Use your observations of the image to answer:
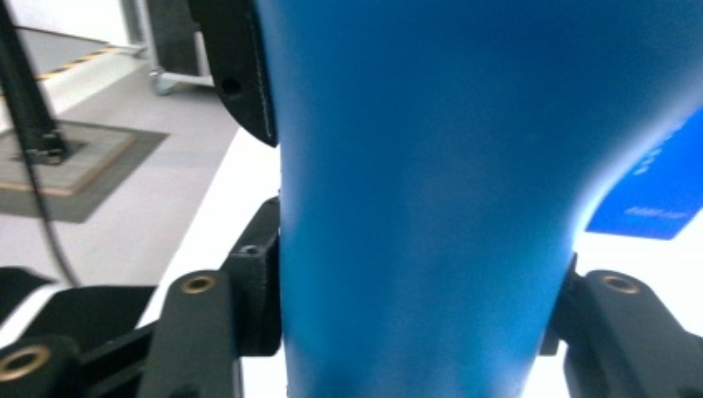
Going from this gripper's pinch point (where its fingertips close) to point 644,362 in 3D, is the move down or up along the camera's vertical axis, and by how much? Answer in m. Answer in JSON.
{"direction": "down", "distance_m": 0.018}

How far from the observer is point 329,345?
6.7 cm

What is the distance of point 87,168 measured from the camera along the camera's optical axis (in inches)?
53.40

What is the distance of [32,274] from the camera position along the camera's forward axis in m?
0.316

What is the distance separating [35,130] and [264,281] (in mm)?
1630

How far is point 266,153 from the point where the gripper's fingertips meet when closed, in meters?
0.243

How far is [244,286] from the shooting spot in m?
0.076

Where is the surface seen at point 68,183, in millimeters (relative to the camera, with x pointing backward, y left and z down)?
(-1273, 1004, -54)

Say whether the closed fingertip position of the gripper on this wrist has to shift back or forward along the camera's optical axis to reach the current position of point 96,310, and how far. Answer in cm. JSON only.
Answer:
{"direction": "forward", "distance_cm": 17.8}

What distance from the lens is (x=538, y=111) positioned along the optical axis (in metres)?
0.043

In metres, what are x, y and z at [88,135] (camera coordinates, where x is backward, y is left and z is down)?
(-1.537, 1.127, -0.272)

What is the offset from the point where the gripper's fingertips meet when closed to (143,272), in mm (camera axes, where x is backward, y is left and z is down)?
(-899, 594, 203)

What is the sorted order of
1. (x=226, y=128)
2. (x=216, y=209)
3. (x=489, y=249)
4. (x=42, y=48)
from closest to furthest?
(x=489, y=249), (x=216, y=209), (x=226, y=128), (x=42, y=48)

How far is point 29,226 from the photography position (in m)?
1.099

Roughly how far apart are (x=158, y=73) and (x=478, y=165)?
2283mm

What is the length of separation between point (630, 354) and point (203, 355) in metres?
0.065

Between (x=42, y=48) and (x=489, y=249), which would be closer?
(x=489, y=249)

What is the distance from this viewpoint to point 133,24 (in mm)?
2381

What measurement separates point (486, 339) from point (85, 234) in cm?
133.1

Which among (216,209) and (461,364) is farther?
(216,209)

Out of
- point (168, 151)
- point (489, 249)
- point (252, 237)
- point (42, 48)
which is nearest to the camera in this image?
point (489, 249)

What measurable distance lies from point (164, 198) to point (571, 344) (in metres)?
1.398

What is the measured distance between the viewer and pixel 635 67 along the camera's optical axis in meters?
0.039

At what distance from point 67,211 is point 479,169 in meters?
1.457

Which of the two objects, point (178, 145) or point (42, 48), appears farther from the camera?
point (42, 48)

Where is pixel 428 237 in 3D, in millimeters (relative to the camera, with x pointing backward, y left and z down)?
(-52, -11, 6)

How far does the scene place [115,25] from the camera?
7.713 ft
